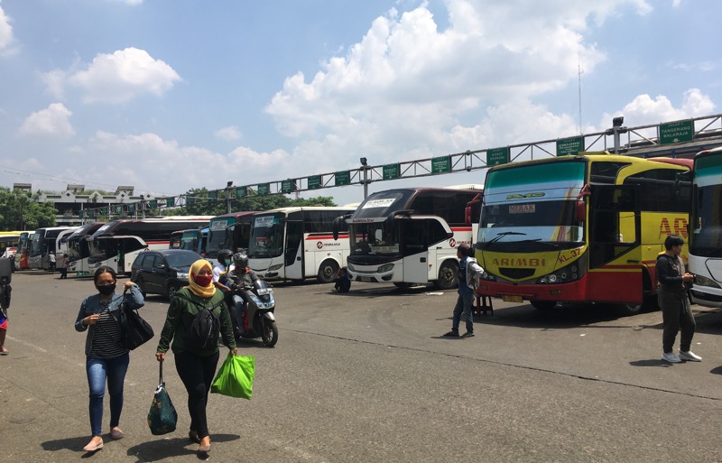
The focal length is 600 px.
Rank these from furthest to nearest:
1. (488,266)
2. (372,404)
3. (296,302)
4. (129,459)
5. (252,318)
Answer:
(296,302) > (488,266) > (252,318) > (372,404) > (129,459)

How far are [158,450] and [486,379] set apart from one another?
161 inches

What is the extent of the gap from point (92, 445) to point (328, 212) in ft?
69.8

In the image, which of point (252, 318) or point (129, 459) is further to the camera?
point (252, 318)

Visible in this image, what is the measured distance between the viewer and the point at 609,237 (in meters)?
12.4

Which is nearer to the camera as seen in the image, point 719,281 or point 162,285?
point 719,281

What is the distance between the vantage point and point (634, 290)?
12453mm

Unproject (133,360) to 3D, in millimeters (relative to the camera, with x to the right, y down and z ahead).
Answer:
(-3575, 2024, 9438)

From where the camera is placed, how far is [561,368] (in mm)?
8188

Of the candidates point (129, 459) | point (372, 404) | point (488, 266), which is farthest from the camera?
point (488, 266)

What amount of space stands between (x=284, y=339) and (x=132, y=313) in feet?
19.3

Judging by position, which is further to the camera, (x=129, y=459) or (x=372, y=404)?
(x=372, y=404)

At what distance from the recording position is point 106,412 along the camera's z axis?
650cm

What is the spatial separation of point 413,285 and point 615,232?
10672mm

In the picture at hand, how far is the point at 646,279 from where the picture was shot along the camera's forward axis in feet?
42.9

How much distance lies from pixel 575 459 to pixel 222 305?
320 cm

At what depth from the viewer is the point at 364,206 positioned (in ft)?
68.6

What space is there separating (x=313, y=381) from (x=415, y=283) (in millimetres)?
12989

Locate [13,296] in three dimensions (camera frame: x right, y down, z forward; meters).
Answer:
(-13.13, 2.46, 22.77)

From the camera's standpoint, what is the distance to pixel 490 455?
4836mm

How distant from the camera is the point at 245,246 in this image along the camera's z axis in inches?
1071

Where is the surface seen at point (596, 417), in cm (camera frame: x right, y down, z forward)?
(228, 180, 583)

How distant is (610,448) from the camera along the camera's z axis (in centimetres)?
494
